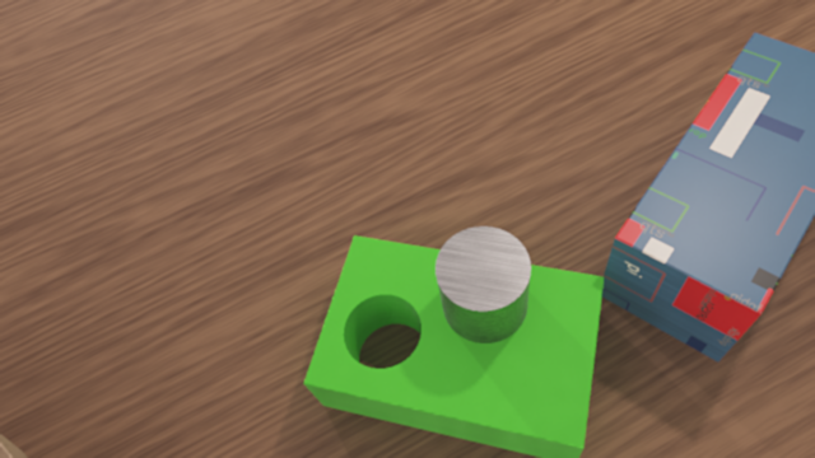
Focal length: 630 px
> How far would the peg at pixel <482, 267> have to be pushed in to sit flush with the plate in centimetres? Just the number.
4.6
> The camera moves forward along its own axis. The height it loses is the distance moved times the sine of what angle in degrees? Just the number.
58
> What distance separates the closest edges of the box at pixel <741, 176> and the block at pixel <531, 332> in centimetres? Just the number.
1.0
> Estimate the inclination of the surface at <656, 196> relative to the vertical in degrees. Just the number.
90
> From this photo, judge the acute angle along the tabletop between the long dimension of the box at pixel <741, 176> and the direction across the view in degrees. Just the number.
52
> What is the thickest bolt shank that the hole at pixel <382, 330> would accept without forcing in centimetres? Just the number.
4.5
